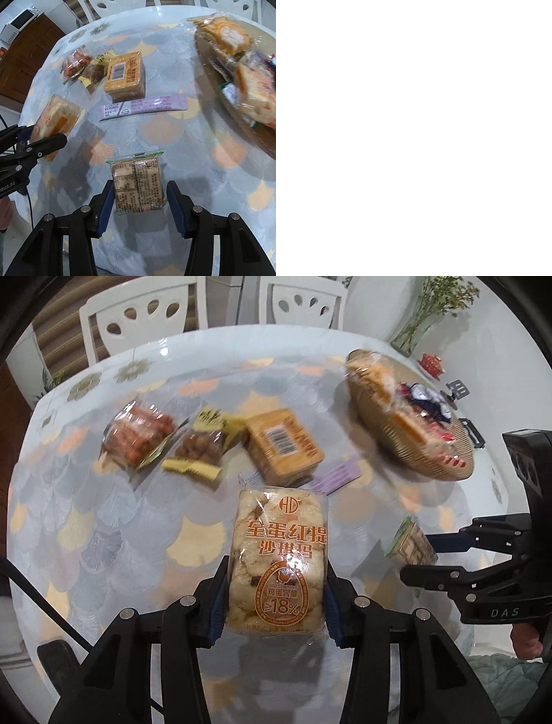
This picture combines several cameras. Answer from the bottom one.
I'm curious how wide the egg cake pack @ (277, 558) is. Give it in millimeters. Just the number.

44

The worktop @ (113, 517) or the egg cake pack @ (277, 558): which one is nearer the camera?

egg cake pack

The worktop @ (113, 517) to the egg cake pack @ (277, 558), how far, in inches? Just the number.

7.2

